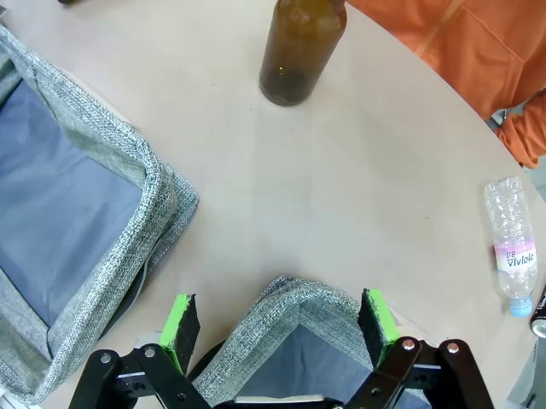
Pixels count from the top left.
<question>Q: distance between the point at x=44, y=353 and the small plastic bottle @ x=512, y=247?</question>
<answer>20.4 inches</answer>
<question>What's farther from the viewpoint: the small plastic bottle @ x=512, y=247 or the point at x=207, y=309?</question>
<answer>the small plastic bottle @ x=512, y=247</answer>
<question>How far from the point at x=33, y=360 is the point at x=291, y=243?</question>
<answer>10.3 inches</answer>
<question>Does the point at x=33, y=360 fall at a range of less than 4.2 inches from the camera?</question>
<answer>no</answer>
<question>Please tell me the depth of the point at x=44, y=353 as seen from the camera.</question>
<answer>7.9 inches</answer>
